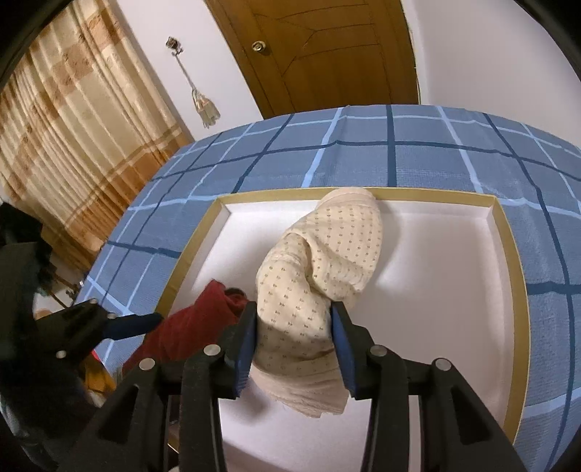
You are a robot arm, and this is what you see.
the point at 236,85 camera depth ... 0.864 metres
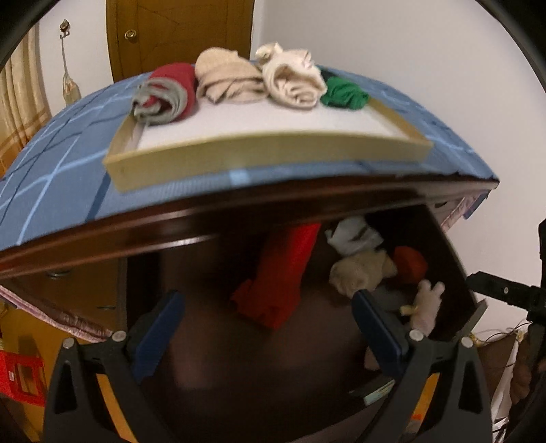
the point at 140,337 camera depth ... 0.064 metres
